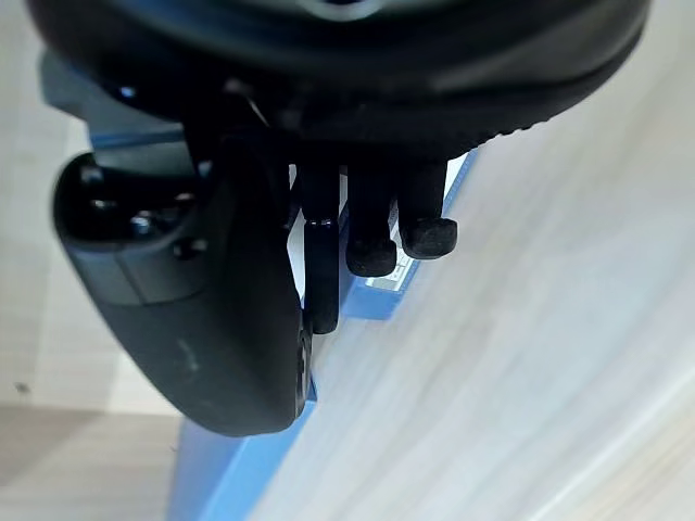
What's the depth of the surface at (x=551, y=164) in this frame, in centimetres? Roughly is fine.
approximately 10 centimetres
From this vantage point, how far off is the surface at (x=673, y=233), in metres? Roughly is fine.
approximately 0.08 metres
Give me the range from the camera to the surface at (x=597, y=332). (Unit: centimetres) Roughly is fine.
approximately 9 centimetres
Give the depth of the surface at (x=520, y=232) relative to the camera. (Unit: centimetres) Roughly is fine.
approximately 11 centimetres
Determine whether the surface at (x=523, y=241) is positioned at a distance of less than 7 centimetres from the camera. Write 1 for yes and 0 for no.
0
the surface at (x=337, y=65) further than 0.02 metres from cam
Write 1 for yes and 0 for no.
1
